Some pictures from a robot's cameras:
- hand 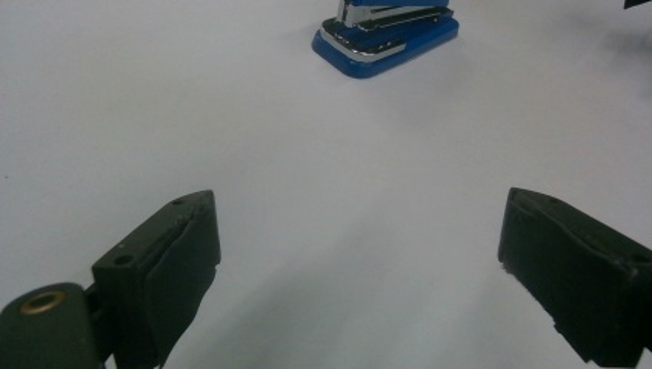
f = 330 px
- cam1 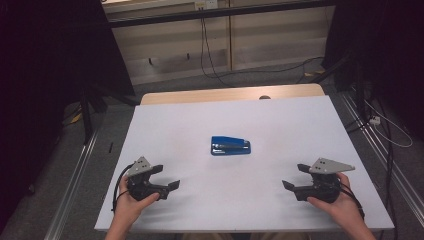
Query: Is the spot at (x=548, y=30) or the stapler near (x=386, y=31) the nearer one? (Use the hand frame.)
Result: The stapler near (x=386, y=31)
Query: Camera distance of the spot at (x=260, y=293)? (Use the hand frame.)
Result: ~136 mm
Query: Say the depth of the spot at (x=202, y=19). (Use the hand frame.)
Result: ~259 mm
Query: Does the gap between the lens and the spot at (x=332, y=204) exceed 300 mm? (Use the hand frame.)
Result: No
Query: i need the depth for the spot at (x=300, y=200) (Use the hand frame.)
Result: ~166 mm
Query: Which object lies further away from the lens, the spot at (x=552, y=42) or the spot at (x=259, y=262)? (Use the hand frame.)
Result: The spot at (x=552, y=42)
